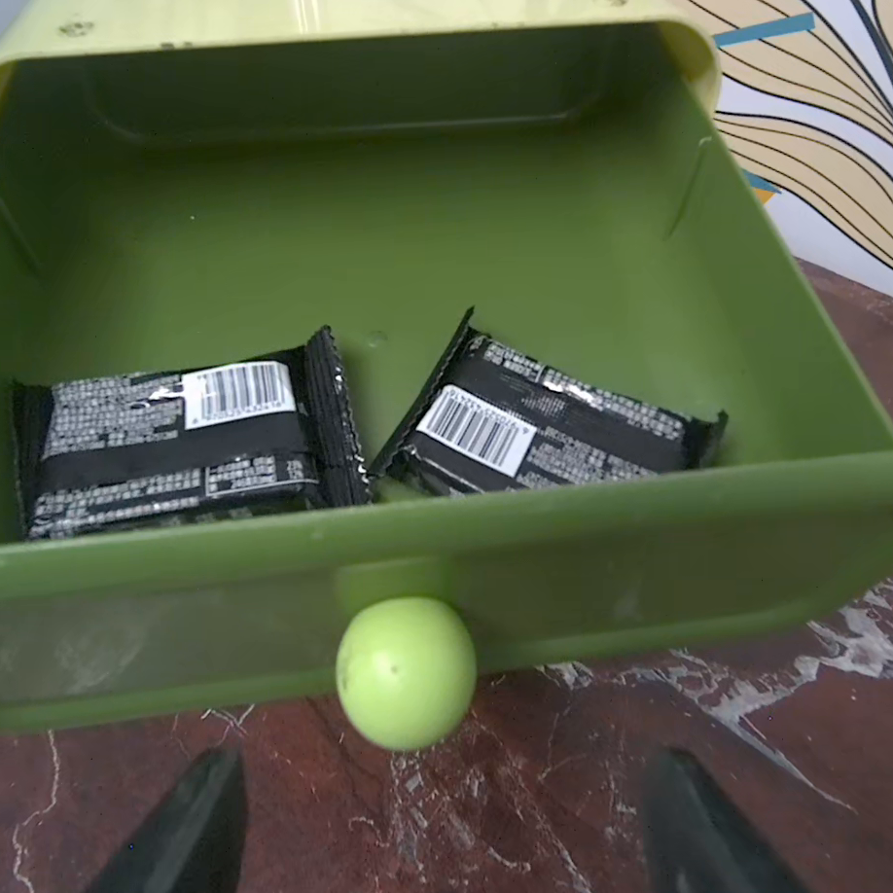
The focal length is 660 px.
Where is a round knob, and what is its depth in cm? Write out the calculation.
Location: (408, 653)
Edges: (336, 674), (475, 674)
Apparent span = 475 - 336 = 139 px
True span ≈ 2.2 cm
Depth = focal length * true span / apparent span = 660 * 2.2 / 139 = 10.4 cm
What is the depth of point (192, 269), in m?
0.211
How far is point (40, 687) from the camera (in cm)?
12.0
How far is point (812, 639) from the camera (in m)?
0.295
